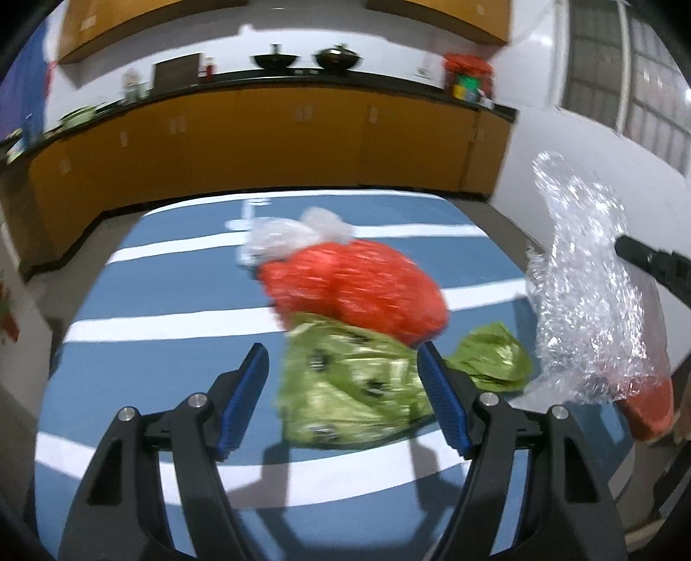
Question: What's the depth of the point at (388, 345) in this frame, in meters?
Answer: 0.157 meters.

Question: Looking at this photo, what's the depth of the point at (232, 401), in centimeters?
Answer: 7.2 centimeters.

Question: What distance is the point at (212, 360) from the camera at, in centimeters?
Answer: 17.0 centimeters.

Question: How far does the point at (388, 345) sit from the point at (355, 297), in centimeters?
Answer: 3.9 centimeters.

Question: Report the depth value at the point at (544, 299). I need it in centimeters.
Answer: 11.6 centimeters.

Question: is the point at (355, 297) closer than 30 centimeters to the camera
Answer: Yes.

